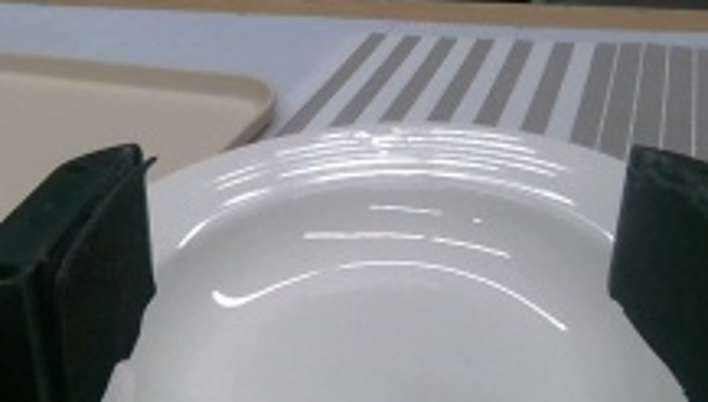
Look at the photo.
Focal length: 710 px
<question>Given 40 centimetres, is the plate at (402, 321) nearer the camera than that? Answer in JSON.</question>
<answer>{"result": true}</answer>
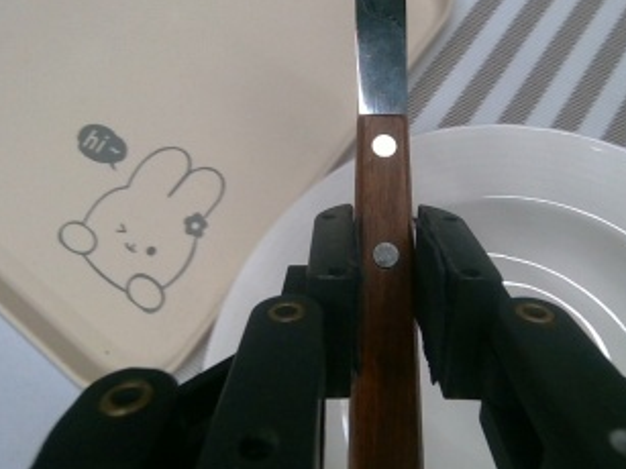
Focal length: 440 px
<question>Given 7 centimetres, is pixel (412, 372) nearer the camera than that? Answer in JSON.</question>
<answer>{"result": false}</answer>
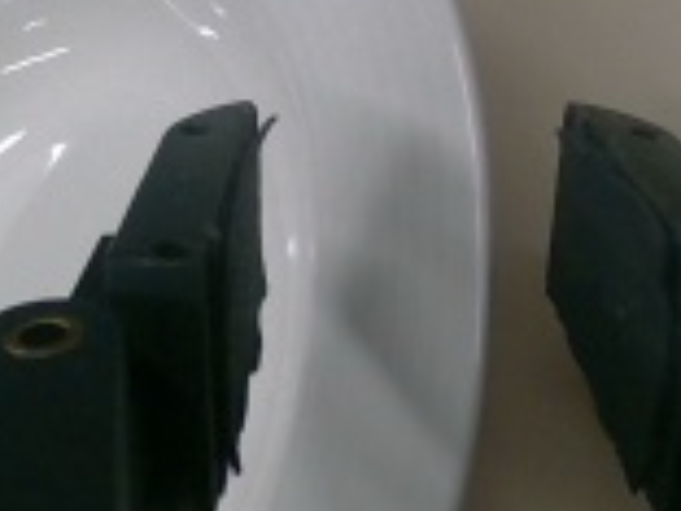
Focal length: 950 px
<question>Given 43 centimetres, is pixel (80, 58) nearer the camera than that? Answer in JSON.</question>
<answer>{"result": true}</answer>
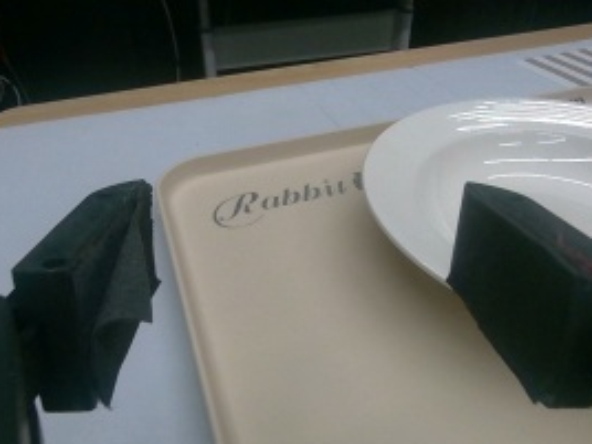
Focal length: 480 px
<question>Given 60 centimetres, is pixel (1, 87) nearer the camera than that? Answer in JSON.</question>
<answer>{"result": false}</answer>
